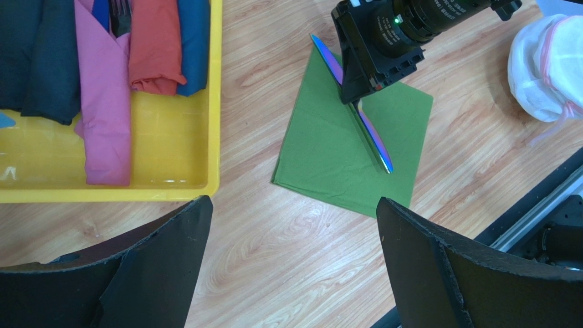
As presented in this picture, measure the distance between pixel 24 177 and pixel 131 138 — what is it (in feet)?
0.38

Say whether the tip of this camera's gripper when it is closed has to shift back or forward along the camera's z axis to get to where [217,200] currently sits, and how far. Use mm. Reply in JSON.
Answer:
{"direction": "forward", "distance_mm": 207}

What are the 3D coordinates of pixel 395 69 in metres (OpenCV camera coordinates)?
(0.106, -0.104, 0.312)

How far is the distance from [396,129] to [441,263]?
0.37m

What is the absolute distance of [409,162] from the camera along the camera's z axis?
1.401 feet

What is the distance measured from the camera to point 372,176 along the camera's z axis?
1.343 feet

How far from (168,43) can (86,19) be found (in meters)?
0.08

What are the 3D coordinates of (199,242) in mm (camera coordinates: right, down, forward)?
(-43, 34, 131)

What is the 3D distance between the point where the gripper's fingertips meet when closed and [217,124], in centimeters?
18.4

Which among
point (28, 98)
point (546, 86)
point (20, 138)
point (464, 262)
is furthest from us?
point (546, 86)

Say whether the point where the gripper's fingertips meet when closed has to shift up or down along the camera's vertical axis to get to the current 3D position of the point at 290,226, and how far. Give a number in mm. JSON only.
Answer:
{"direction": "down", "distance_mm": 56}

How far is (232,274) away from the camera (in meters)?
0.35

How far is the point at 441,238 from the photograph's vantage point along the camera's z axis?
0.09 m

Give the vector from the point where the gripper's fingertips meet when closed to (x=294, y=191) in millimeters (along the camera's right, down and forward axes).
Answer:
(-1, 12, 229)

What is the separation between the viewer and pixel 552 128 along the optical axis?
459 mm

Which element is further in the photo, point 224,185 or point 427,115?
point 427,115

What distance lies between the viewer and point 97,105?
0.987 feet

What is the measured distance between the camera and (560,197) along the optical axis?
49.2 centimetres

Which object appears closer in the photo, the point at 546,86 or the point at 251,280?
the point at 251,280

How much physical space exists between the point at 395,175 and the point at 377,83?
6.26 inches

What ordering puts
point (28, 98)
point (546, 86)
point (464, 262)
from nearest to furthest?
point (464, 262), point (28, 98), point (546, 86)

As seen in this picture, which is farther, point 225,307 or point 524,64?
point 524,64

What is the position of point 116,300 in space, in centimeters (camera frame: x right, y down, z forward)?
(-4.3, 3.2, 7.1)

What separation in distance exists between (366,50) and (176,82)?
0.20 m

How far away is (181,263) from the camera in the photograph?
0.11 meters

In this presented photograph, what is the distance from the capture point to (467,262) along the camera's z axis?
73 mm

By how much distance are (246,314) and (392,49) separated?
1.105 ft
